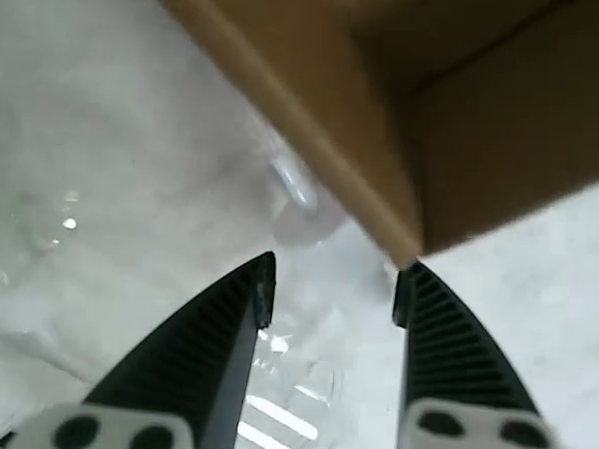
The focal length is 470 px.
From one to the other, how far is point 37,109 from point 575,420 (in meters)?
0.198

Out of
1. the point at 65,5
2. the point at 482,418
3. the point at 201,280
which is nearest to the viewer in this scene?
the point at 482,418

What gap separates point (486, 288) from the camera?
0.451ft

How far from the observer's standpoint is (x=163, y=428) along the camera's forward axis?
76mm

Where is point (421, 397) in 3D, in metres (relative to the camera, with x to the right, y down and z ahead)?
(0.022, 0.032, 0.085)

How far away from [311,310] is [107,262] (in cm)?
6.9

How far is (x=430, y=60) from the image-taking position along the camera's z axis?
115mm

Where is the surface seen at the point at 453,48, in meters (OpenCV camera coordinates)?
(0.037, -0.043, 0.112)

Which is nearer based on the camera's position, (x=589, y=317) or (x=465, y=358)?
(x=465, y=358)

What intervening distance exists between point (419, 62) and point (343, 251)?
5.7 cm

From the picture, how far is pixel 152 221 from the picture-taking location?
143 mm

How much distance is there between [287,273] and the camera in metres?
0.147

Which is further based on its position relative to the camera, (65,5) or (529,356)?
(529,356)

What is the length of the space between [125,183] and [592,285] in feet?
0.457

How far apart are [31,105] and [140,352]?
78 millimetres

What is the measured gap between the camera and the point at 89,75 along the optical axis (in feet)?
0.399

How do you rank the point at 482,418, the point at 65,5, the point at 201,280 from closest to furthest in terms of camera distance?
the point at 482,418 → the point at 65,5 → the point at 201,280

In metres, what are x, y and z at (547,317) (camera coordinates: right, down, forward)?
(0.077, 0.029, 0.143)

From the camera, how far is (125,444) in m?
0.073

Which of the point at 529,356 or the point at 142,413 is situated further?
the point at 529,356

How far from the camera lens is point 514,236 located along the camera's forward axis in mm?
130

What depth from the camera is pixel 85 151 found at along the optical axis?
0.133m

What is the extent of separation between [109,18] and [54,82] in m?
0.025
